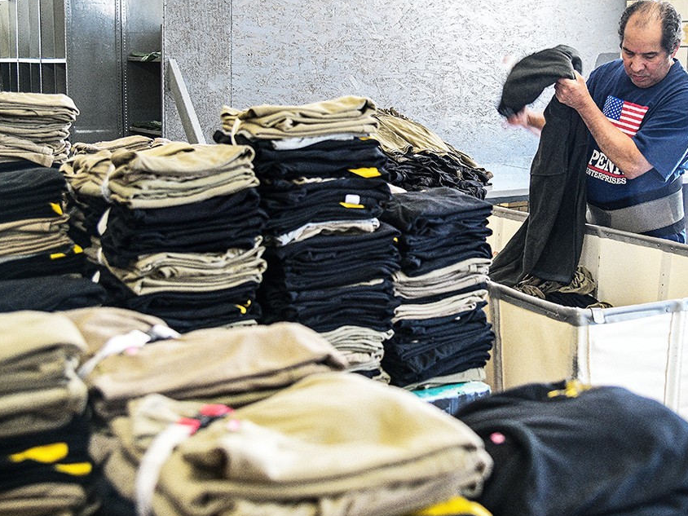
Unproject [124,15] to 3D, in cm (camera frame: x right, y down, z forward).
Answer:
(-151, -167, 603)

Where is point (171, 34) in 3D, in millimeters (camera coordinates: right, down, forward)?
(-918, -1189, 4654)

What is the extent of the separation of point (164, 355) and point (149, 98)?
5.25 m

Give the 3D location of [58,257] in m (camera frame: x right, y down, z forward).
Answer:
(-0.80, 0.00, 2.45)

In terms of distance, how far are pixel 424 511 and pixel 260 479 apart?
0.21 metres

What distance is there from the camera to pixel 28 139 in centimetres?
321

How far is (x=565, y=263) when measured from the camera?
3.72 metres

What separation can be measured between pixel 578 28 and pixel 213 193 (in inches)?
187

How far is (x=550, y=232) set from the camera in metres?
3.73

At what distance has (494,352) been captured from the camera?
10.5ft

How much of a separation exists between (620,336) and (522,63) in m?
1.29

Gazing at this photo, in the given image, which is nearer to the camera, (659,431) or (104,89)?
(659,431)

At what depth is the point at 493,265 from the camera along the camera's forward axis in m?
3.93

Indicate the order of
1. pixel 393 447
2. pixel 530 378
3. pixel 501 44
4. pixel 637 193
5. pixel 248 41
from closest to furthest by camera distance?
1. pixel 393 447
2. pixel 530 378
3. pixel 637 193
4. pixel 248 41
5. pixel 501 44

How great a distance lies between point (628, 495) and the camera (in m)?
1.06

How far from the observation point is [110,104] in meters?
6.04

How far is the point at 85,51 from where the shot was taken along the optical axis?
586 cm

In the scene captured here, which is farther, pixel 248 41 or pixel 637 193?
pixel 248 41

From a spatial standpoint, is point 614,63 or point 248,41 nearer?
point 614,63

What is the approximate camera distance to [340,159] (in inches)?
93.9

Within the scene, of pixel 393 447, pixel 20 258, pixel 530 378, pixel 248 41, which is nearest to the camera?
pixel 393 447

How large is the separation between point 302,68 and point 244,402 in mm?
4113

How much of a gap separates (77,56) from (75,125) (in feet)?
1.50
